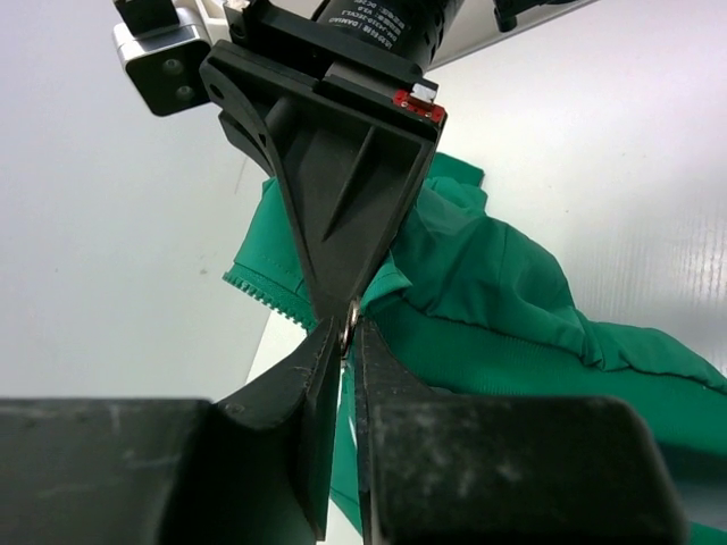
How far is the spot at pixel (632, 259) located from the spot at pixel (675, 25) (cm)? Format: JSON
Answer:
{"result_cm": 28.4}
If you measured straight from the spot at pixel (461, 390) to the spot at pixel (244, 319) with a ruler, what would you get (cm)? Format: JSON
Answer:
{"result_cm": 57.0}
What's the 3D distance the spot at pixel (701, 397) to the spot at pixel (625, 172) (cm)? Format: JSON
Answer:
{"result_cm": 28.0}
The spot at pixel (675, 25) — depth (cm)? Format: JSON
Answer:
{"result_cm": 47.8}
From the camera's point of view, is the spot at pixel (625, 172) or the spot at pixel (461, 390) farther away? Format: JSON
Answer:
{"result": "spot at pixel (625, 172)"}
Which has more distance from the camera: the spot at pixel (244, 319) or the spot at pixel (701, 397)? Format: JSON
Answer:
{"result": "spot at pixel (244, 319)"}
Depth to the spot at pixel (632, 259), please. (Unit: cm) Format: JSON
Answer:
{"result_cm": 39.9}
